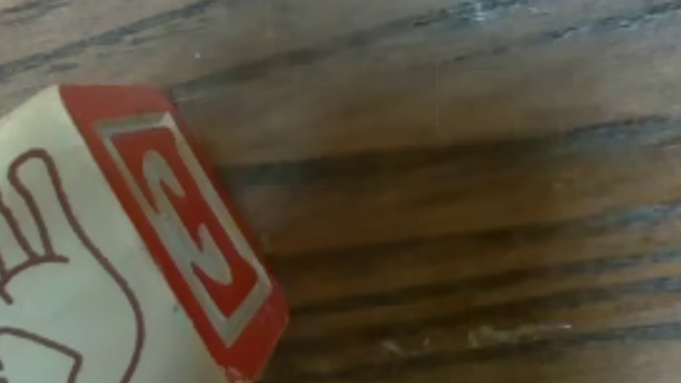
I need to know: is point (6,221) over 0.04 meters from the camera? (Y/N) Y.
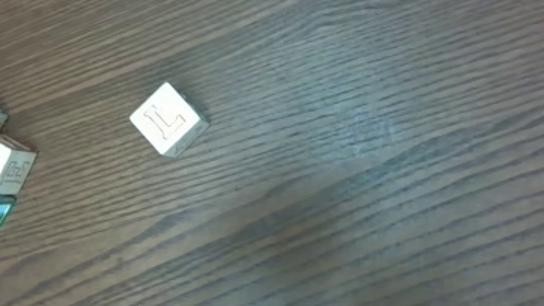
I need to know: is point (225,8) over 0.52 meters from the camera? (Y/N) N.
